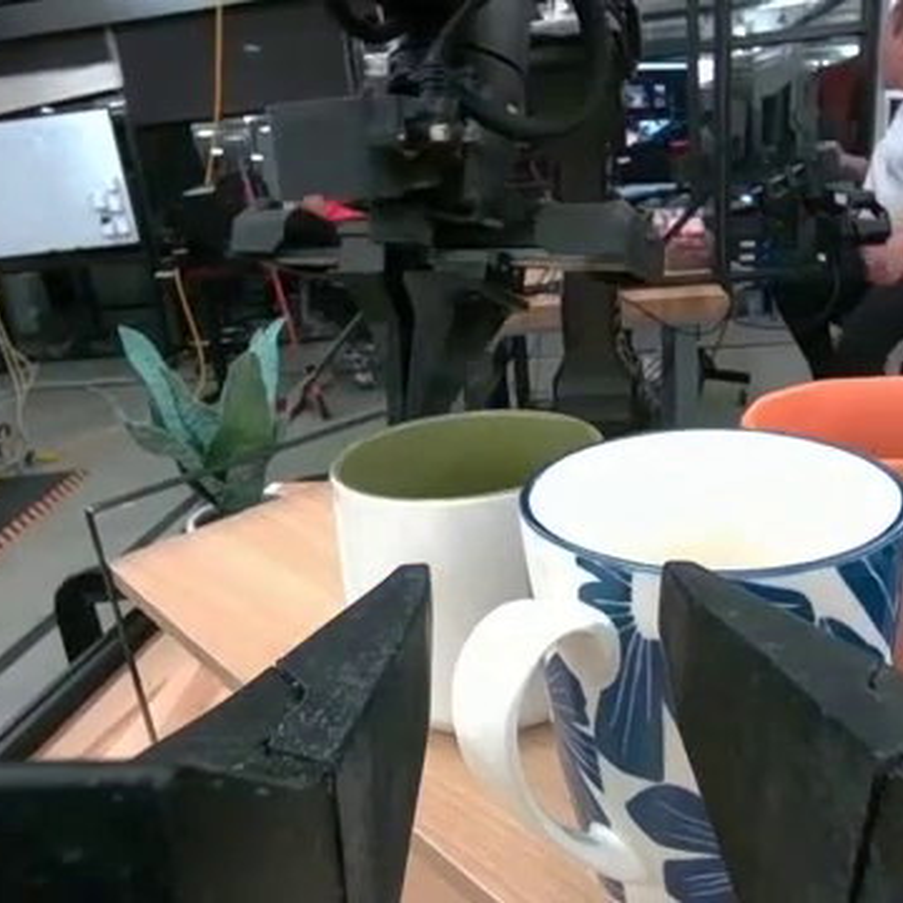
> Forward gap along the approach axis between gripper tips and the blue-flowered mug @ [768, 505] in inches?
3.1 inches
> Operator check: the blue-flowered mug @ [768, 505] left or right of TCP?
Right
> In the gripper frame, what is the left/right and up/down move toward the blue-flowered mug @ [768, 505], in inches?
2.3 inches to the right / 0.8 inches down
